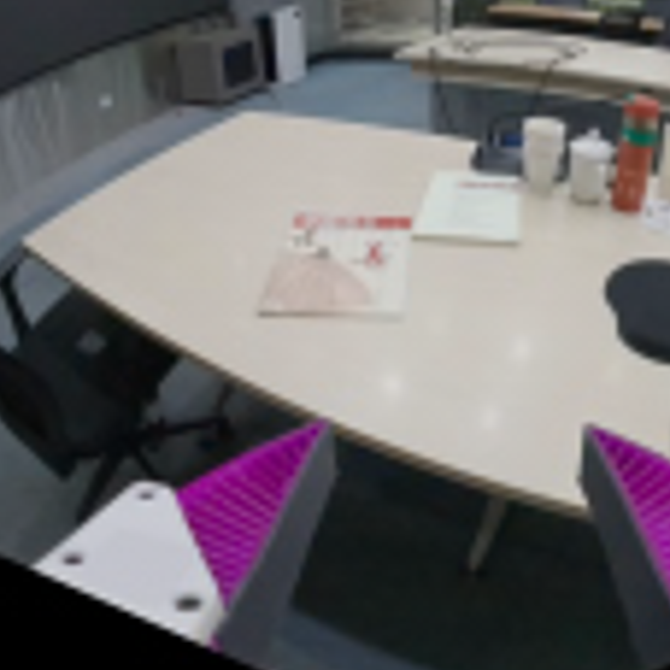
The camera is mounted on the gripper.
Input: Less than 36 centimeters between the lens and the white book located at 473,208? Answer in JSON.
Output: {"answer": false}
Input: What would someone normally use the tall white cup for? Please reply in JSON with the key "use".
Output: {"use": "holding drinks"}
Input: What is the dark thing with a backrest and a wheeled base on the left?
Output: An office chair
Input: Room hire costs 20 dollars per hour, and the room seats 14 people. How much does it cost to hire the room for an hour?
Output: 20 dollars
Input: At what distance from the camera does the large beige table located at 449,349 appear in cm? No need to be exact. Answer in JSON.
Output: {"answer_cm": 65}
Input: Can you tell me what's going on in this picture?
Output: A gripper with purple ridged inner surfaces is held in front of a large pale table with a magazine, some paper, cups and a red bottle on it, in an office-like room.
